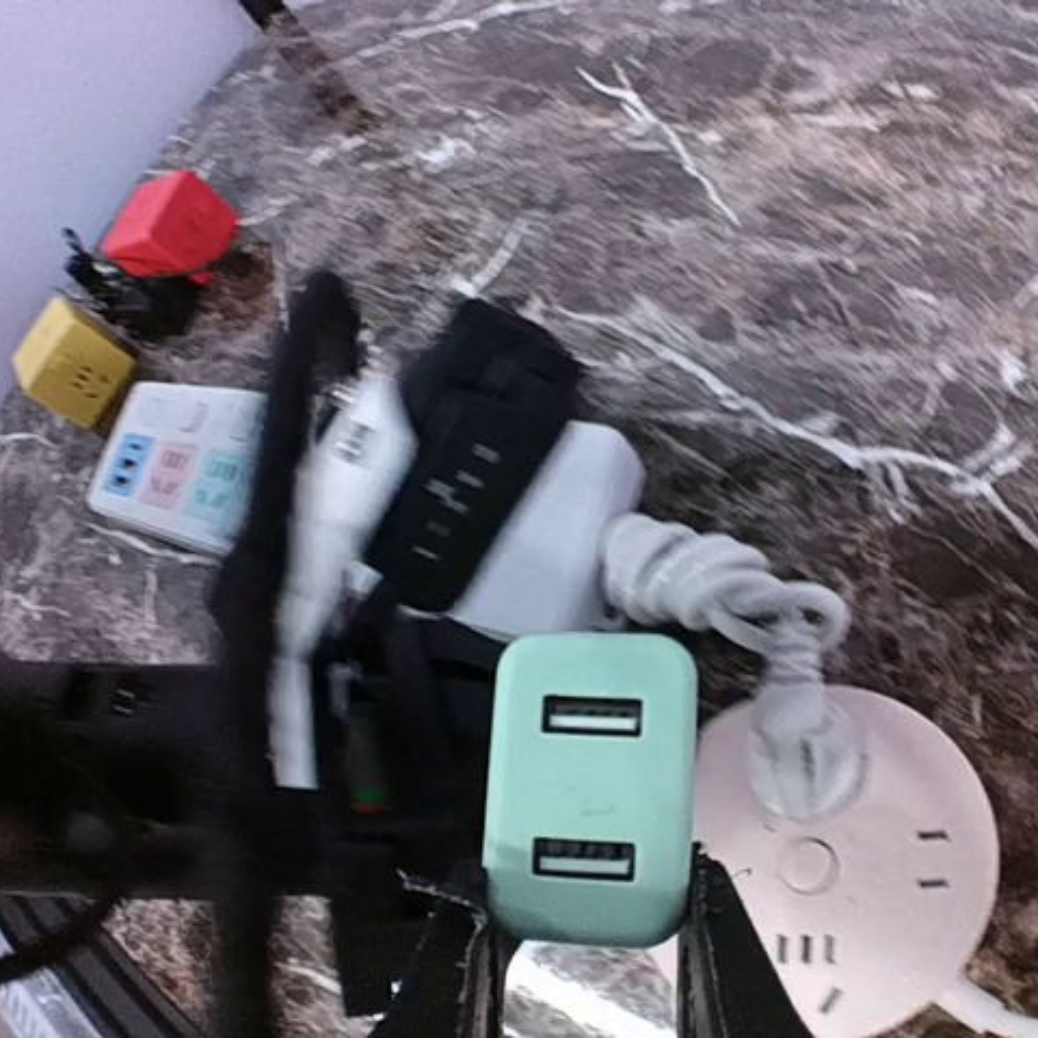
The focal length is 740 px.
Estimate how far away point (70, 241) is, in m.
0.378
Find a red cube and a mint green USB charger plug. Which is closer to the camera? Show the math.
Red cube: pixel (178, 228), depth ≈ 39.0 cm
Mint green USB charger plug: pixel (591, 766), depth ≈ 8.5 cm
Depths: 8.5 < 39.0
Closer: mint green USB charger plug
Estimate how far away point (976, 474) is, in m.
0.230
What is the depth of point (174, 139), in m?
0.557
